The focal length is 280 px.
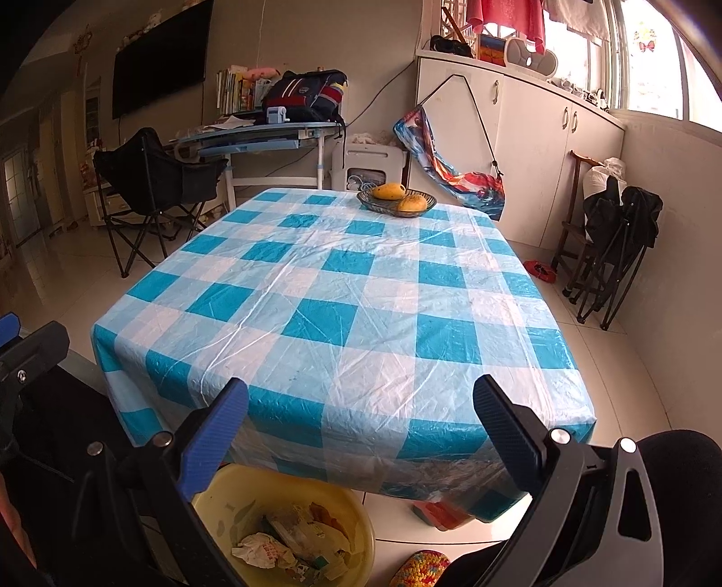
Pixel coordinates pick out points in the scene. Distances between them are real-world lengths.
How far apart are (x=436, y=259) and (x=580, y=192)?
1348 mm

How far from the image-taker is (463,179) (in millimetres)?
1147

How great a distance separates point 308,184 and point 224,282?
125.3cm

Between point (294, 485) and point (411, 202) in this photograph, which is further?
point (411, 202)

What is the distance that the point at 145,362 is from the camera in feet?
0.599

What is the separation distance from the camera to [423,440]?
0.530 ft

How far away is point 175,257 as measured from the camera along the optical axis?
1.039ft

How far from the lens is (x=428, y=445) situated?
0.534 ft

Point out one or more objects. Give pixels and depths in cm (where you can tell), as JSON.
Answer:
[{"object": "fruit bowl", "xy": [396, 198]}, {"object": "yellow basin", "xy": [288, 527], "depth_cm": 35.0}]

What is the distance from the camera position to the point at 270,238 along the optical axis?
37.2 cm

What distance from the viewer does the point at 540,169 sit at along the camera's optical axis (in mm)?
1064

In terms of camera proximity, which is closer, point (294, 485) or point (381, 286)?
point (381, 286)

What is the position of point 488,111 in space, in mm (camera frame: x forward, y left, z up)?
(964, -590, 888)

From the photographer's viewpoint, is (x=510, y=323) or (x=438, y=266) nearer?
(x=510, y=323)

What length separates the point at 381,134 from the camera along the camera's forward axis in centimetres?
129.6

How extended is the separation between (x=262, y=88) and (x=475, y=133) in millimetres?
1181

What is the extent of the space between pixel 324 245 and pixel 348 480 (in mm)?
283

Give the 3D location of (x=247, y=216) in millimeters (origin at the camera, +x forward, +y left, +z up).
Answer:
(440, 197, 151)
